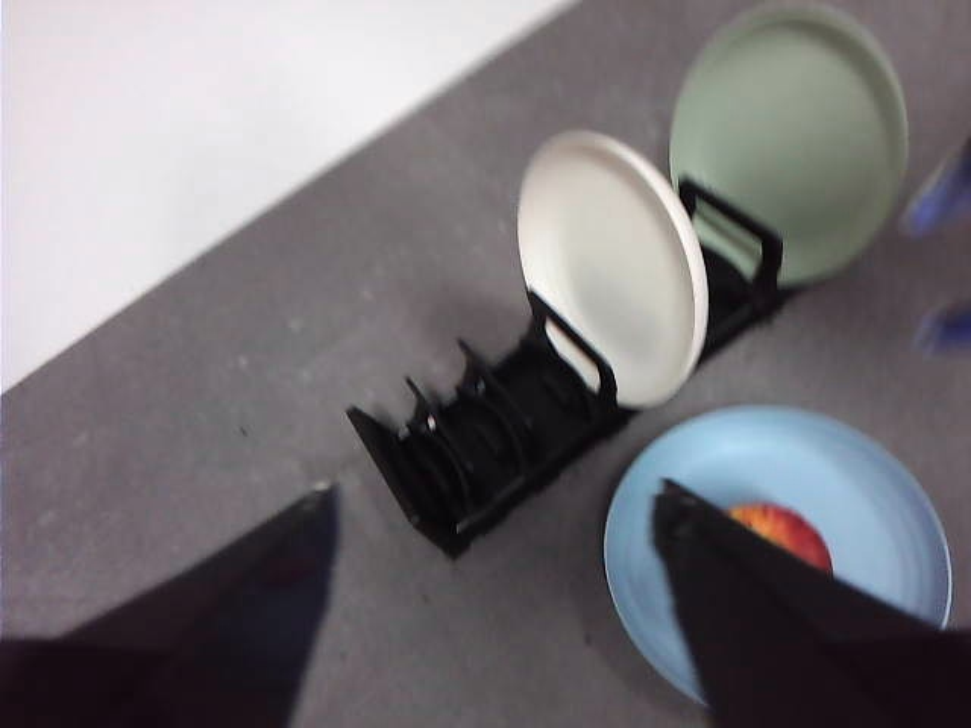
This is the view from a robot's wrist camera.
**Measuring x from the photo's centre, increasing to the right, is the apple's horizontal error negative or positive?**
Positive

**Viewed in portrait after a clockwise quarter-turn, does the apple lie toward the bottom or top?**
Bottom

